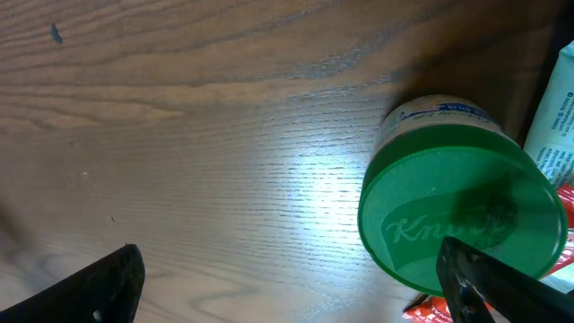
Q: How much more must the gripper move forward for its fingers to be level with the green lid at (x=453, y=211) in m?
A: 0.015
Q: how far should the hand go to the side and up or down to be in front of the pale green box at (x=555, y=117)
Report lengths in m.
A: right: 0.124, up: 0.034
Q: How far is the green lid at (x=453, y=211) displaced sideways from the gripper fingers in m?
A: right: 0.061
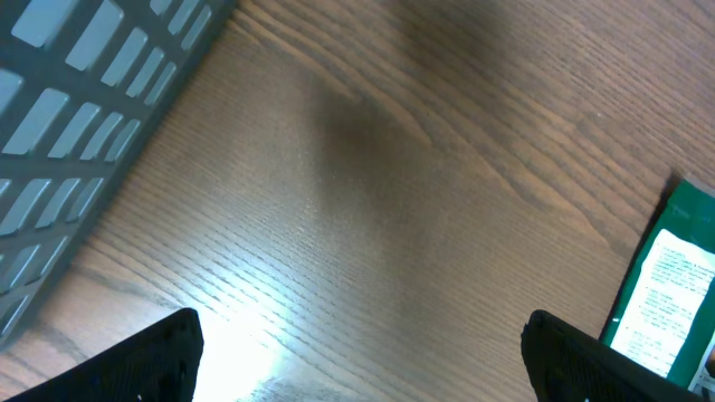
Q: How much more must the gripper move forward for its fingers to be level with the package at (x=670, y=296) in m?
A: 0.141
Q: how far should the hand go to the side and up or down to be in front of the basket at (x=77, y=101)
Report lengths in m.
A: left: 0.108, up: 0.046
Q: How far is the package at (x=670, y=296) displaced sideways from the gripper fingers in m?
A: right: 0.234
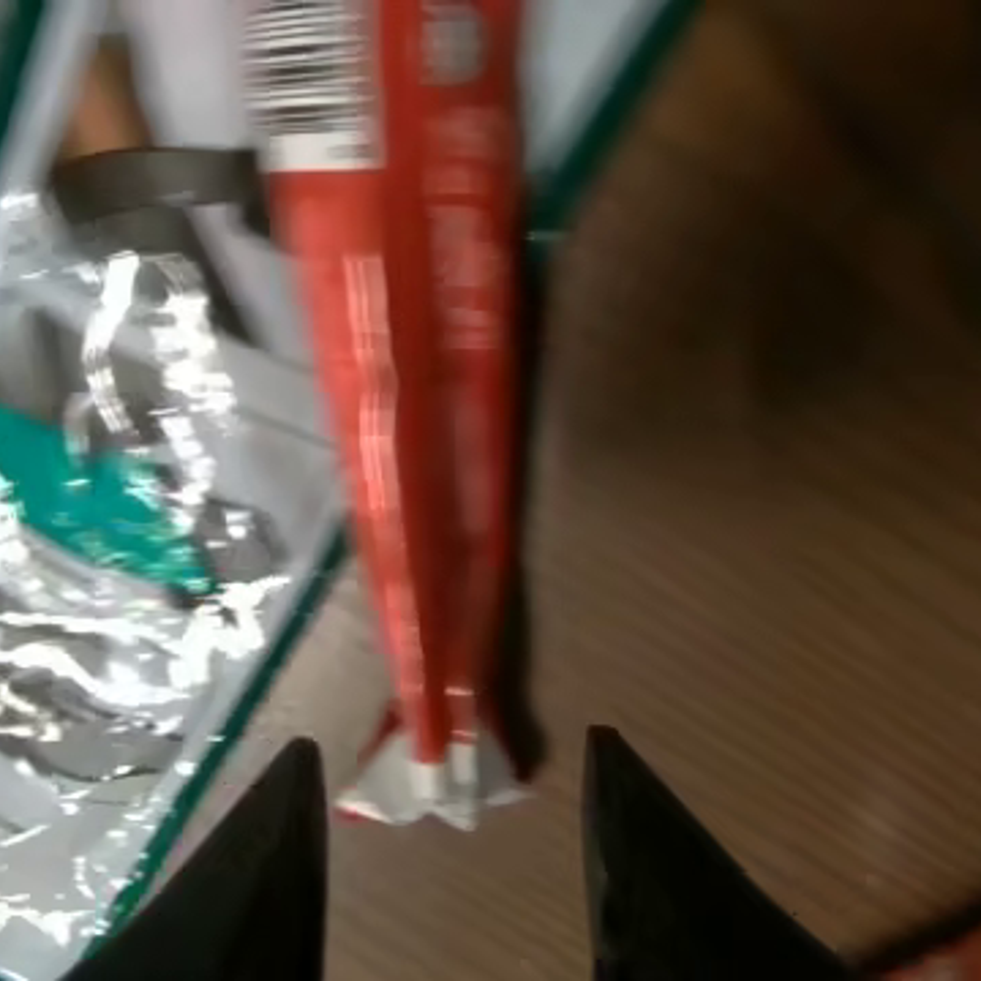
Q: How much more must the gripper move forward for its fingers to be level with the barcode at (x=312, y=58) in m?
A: 0.040
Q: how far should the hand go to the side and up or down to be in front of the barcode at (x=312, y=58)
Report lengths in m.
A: left: 0.014, up: 0.074
